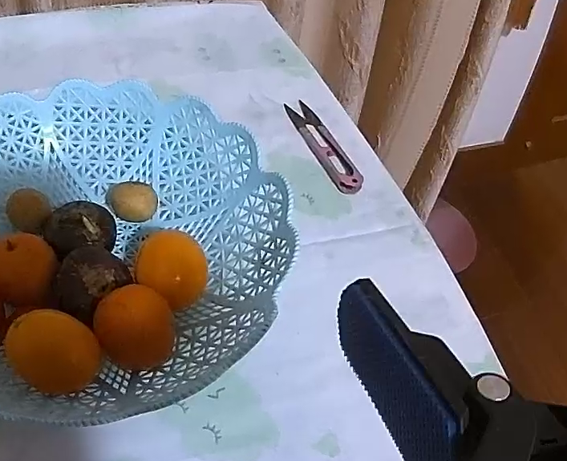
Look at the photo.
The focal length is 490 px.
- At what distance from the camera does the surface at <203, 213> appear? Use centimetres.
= 28.1
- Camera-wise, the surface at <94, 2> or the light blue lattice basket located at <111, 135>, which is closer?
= light blue lattice basket located at <111, 135>
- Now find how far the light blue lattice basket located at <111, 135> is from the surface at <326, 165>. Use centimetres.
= 15.0
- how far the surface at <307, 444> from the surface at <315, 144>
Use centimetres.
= 21.1
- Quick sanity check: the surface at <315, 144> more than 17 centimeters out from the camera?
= yes
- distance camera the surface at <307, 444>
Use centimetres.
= 22.2
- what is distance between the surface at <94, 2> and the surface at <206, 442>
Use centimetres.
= 70.0
